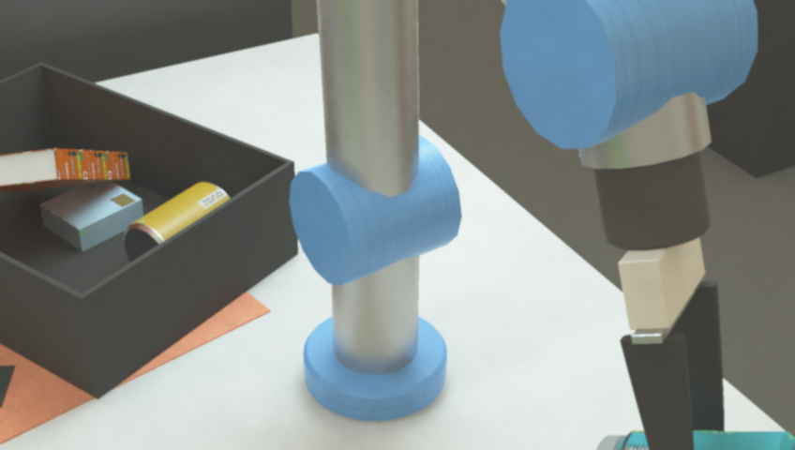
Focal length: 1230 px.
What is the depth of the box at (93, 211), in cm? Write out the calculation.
Real size ≈ 9.7 cm
Edges: (52, 232), (130, 193)
Size in the image = √((130 − 52)² + (232 − 193)²) = 87 px
Depth = focal length × real size / size in the image = 1230 × 9.7 / 87 = 137.1 cm
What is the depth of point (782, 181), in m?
2.71
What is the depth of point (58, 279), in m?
1.33
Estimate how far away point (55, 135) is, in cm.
154.8
